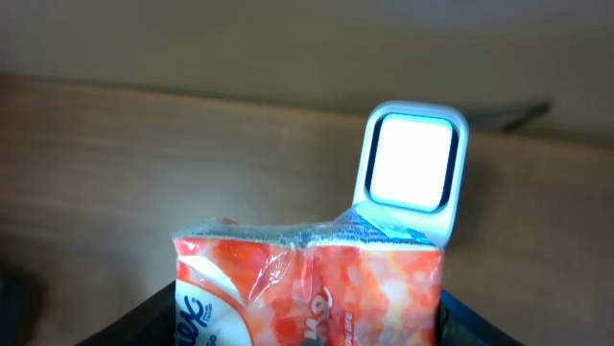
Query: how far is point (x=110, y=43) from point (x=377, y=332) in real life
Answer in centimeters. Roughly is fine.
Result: Looks like 47cm.
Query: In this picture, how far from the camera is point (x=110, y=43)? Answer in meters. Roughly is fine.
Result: Depth: 0.40m.
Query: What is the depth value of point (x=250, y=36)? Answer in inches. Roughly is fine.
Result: 13in.
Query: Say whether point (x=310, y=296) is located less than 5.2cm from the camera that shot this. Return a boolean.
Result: False
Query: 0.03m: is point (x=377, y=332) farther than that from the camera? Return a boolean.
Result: True
